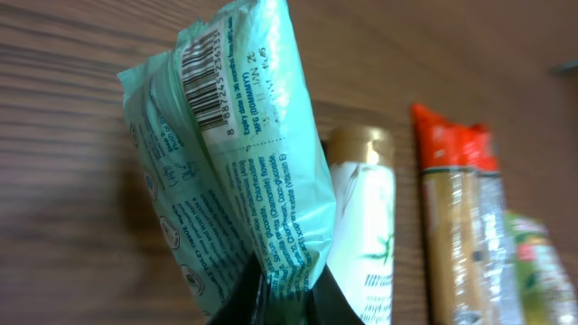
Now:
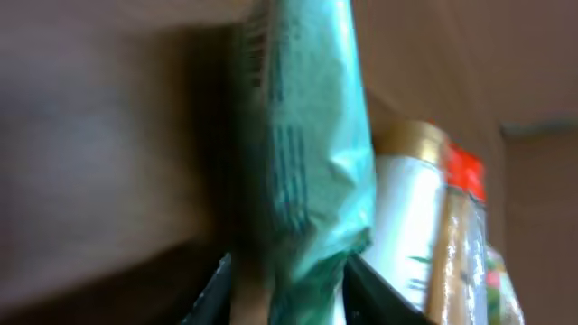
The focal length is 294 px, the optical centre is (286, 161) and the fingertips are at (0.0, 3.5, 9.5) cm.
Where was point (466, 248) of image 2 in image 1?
[476, 226]
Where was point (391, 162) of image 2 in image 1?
[339, 171]
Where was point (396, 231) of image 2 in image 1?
[344, 236]
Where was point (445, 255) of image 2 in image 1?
[449, 241]
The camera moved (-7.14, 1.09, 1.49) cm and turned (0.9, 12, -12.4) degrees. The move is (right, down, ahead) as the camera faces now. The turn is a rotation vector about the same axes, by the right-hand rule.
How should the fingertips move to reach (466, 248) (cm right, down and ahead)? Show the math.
Same point in image 1: (476, 226)
Lens distortion: small
Corrected for the turn = (476, 226) rotated by (-0.9, -12, 12.4) degrees = (383, 254)
Shift in x = 383 - 466 = -83 px
Pixels from centre = 383 - 286 = 97 px
Depth = (focal length × move right - pixels from centre × move ahead) / shift = (294 × (-7.14) - 97 × 1.49) / (-83) = (-2099.16 - 144.53) / (-83) = -2243.69 / (-83) = 27.0 cm
Right of the camera ≈ 16.7 cm
Down from the camera ≈ 8.1 cm
From the fingertips = (right, down, depth) - fingertips = (16.7, 8.1, 27.0) - (0.0, 3.5, 9.5) = (16.7, 4.6, 17.5) cm
Between the fingers? no
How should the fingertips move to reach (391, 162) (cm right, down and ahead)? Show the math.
Same point in image 1: (339, 171)
Lens distortion: small
Corrected for the turn = (339, 171) rotated by (-0.9, -12, 12.4) degrees = (274, 180)
Shift in x = 274 - 391 = -117 px
Pixels from centre = 274 - 286 = -12 px
Depth = (focal length × move right - pixels from centre × move ahead) / shift = (294 × (-7.14) - (-12) × 1.49) / (-117) = (-2099.16 - (-17.88)) / (-117) = -2081.28 / (-117) = 17.8 cm
Right of the camera = (x - centre x) × depth / focal length = (391 - 286) × 17.8 / 294 = 6.4 cm
Down from the camera = (y - centre y) × depth / focal length = (162 - 161) × 17.8 / 294 = 0.1 cm
From the fingertips = (right, down, depth) - fingertips = (6.4, 0.1, 17.8) - (0.0, 3.5, 9.5) = (6.4, -3.4, 8.3) cm
Between the fingers? no
